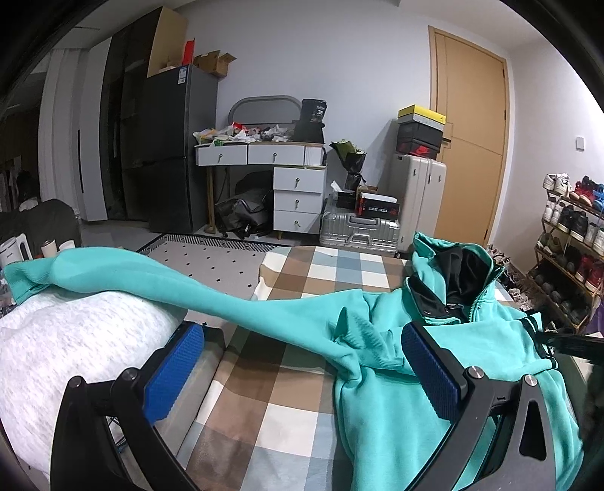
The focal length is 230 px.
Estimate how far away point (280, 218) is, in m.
1.55
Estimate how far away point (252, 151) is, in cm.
134.1
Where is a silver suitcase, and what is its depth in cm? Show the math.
Position in the image: (342, 229)
Edge pixels: (322, 218), (399, 230)
Size in pixels = √((399 − 322)² + (230 − 218)²) = 78 px
True size ≈ 44.4 cm
Distance from the camera = focal length × true size / size in pixels = 230 × 44.4 / 78 = 130.9 cm
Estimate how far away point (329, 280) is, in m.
0.49
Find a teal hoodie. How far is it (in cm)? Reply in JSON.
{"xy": [391, 428], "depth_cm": 19.3}
